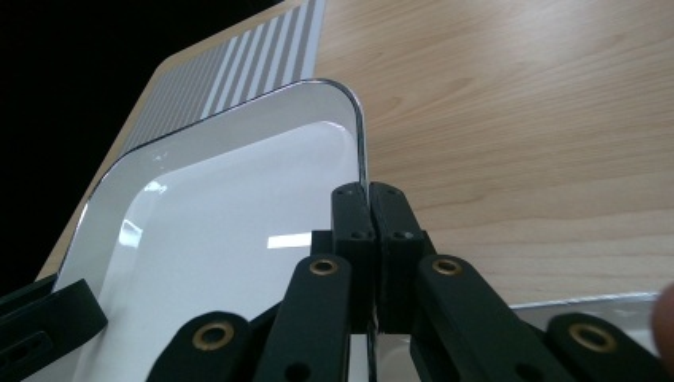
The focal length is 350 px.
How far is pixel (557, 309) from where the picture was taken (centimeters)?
about 14.7 centimeters
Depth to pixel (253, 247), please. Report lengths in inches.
about 6.3 inches
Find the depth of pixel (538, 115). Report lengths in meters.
about 0.199 meters
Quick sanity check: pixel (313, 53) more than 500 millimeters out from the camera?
no
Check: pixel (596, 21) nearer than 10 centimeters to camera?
no
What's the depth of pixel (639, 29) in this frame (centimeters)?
about 19.7 centimeters
